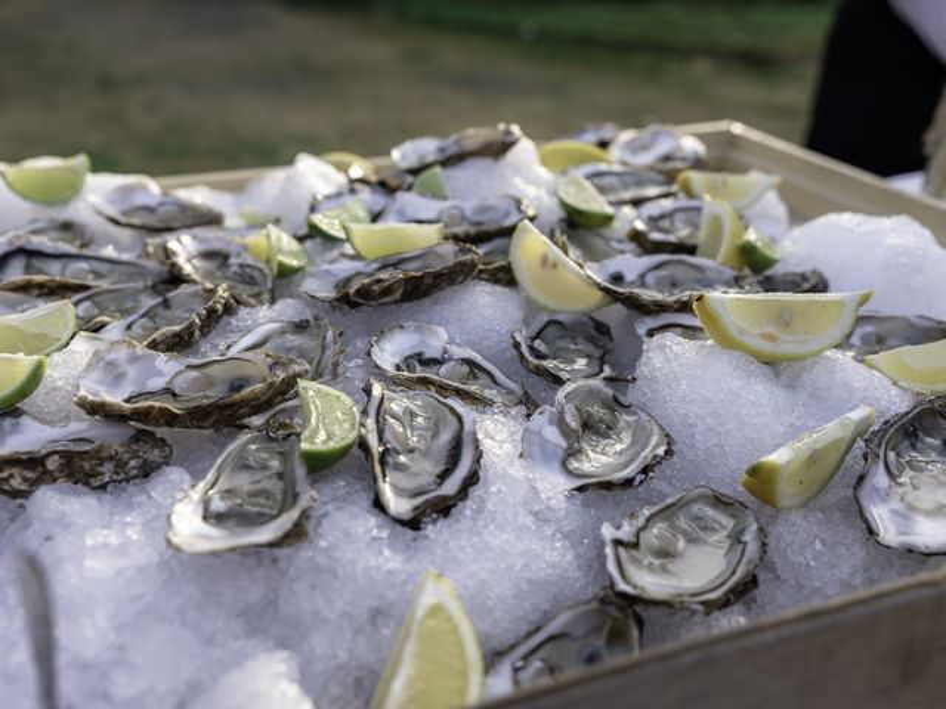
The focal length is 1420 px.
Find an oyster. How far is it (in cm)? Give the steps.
Pixel: (182, 384)
Edge pixels: (79, 387), (306, 372)
Size in the image = sqrt((306 - 79)^2 + (387 - 372)^2) = 227 px
True size ≈ 10.0 cm
Distance from the camera = focal length * true size / size in the image = 1420 * 10.0 / 227 = 62.6 cm
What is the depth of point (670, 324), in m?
0.69
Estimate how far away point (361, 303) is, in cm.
69.8
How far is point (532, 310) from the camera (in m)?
0.73
